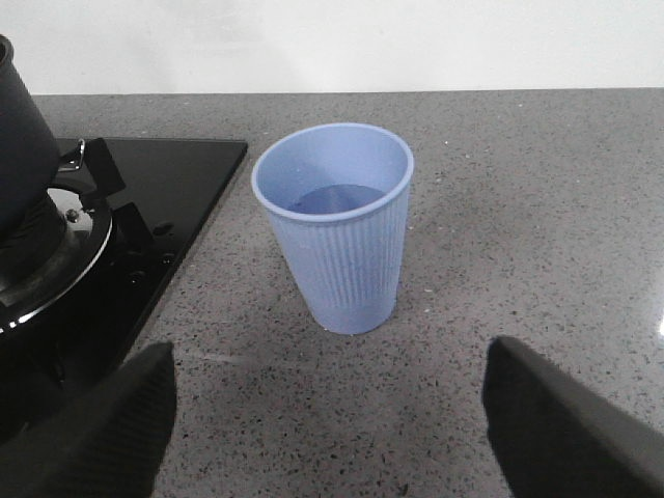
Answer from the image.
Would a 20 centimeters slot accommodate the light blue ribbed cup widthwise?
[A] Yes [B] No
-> A
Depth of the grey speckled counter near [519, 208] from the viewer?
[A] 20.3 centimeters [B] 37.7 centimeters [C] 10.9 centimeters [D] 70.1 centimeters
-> B
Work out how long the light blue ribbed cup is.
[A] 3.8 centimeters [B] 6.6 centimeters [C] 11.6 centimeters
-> C
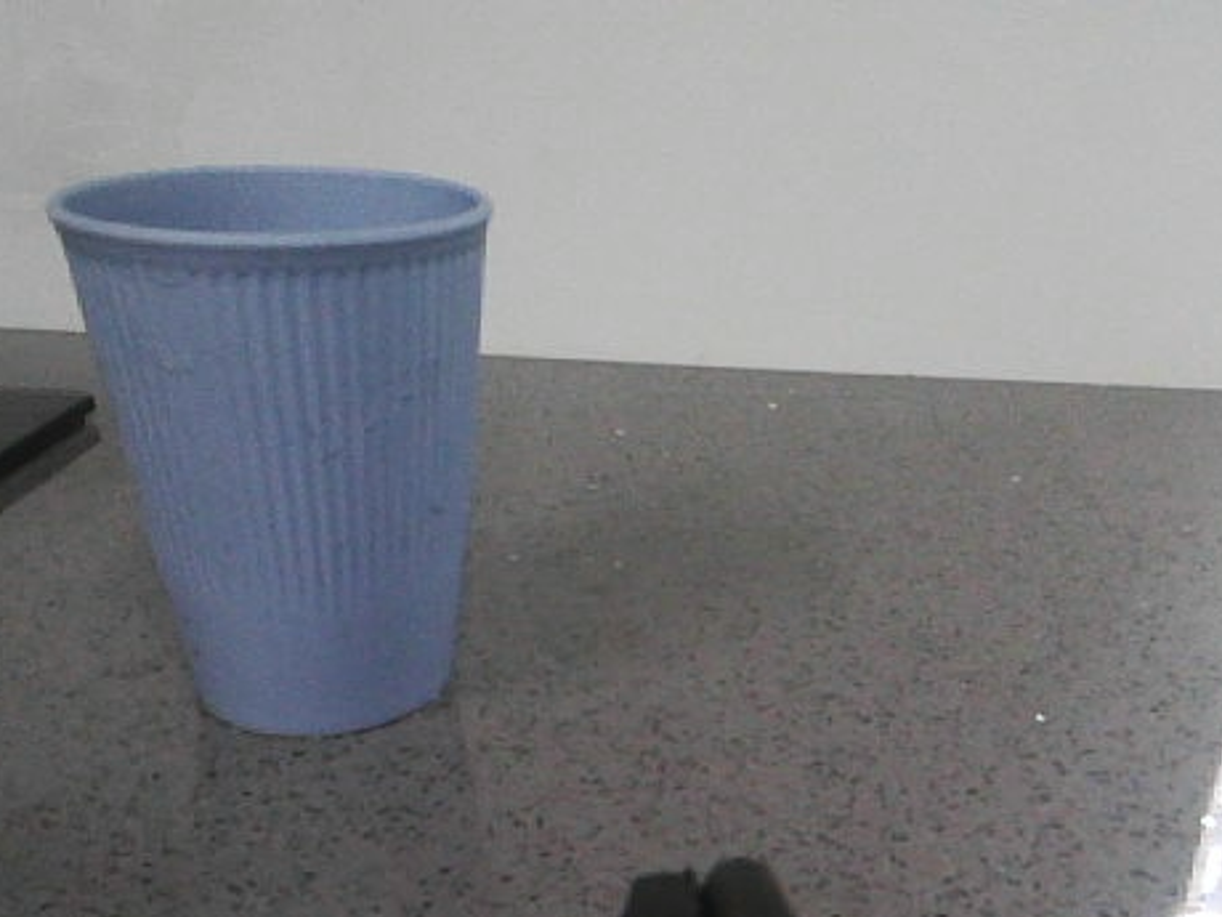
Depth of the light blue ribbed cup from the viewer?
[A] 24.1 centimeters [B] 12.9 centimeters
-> A
